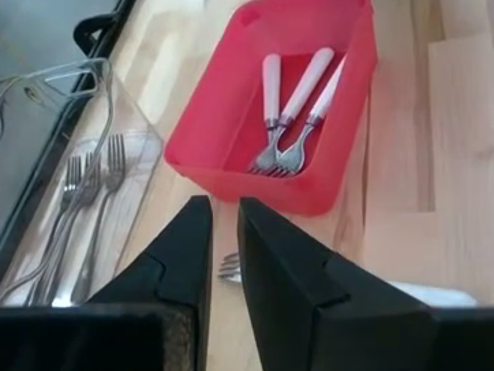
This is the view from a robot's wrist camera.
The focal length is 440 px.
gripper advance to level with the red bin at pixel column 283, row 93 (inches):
12.0
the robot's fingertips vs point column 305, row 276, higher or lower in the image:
higher
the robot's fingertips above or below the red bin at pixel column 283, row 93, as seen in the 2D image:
below
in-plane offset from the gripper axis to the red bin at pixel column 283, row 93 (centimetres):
8.1 to the right, then 4.6 down
